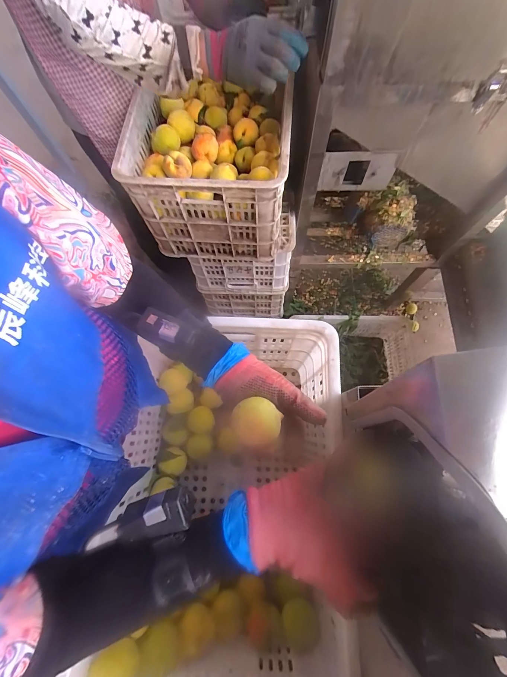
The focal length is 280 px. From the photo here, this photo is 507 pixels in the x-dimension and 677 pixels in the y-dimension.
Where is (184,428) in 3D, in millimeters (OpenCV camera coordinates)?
(-150, 196, 618)

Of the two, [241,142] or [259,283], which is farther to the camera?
[259,283]

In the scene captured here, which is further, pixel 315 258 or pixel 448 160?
pixel 315 258

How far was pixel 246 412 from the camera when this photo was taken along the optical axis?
0.323 meters

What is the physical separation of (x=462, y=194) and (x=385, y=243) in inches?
10.70

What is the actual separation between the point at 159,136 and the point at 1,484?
28.41 inches

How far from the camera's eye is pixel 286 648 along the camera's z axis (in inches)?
17.98

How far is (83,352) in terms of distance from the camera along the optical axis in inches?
9.29

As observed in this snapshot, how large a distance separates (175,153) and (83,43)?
0.643ft

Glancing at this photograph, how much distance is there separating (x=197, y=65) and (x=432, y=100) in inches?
18.80

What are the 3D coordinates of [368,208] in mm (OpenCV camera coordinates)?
(400, -449, 986)

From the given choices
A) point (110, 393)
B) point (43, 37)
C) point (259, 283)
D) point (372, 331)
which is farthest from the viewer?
point (372, 331)

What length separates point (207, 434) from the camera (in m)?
0.616

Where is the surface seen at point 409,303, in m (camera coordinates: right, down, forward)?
(0.823, -0.183, 1.496)

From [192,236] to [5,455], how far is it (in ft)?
2.122

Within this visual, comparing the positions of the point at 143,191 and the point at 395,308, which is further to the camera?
the point at 395,308

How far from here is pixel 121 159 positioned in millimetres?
590

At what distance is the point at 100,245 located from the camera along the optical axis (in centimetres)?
27.8

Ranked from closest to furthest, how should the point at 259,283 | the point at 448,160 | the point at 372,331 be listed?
the point at 448,160 < the point at 259,283 < the point at 372,331

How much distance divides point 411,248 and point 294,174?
624mm

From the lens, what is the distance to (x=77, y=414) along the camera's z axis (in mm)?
219

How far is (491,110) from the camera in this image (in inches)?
24.18

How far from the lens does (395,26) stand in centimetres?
54.4
